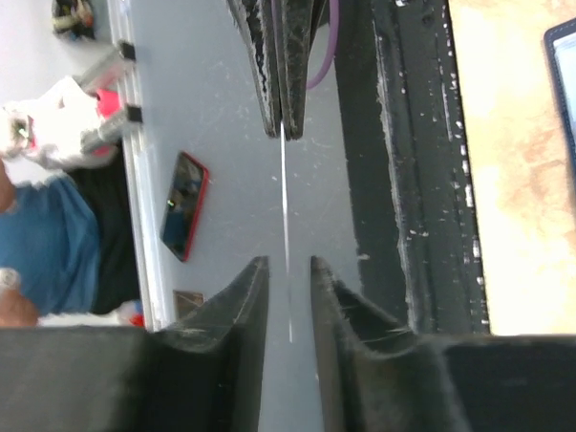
i need the depth for the point at (11, 41)
A) 755.1 cm B) 101.2 cm C) 386.4 cm D) 197.7 cm
D)
At what distance from the camera does the point at (110, 105) appear?
A) 34.5 cm B) 16.9 cm C) 70.3 cm
C)
Report the depth value at the point at (163, 182).
A) 405.1 cm B) 114.5 cm C) 215.4 cm D) 60.9 cm
D)
